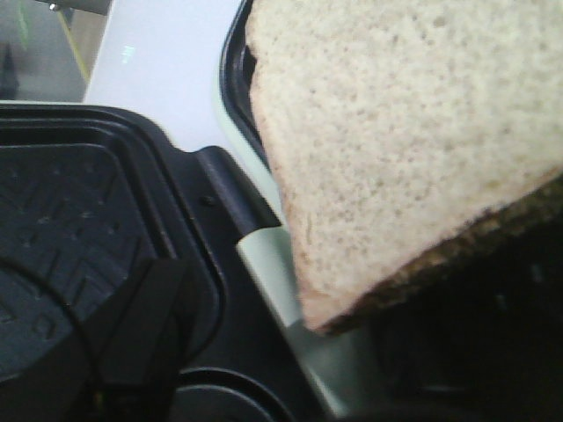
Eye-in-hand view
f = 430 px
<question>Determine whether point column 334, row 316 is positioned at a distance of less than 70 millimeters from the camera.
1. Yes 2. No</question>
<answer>2. No</answer>
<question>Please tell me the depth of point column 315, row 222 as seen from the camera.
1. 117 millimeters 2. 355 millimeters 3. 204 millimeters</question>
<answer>1. 117 millimeters</answer>
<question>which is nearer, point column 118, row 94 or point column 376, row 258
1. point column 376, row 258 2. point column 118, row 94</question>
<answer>1. point column 376, row 258</answer>
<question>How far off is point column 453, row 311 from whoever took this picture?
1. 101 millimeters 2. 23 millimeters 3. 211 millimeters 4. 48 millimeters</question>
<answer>1. 101 millimeters</answer>
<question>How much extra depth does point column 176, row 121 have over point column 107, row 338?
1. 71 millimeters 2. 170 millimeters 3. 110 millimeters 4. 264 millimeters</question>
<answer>4. 264 millimeters</answer>
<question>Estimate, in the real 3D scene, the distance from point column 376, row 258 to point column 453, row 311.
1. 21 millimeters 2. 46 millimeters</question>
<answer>1. 21 millimeters</answer>
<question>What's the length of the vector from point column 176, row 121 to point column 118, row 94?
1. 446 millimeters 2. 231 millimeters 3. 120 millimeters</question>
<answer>3. 120 millimeters</answer>
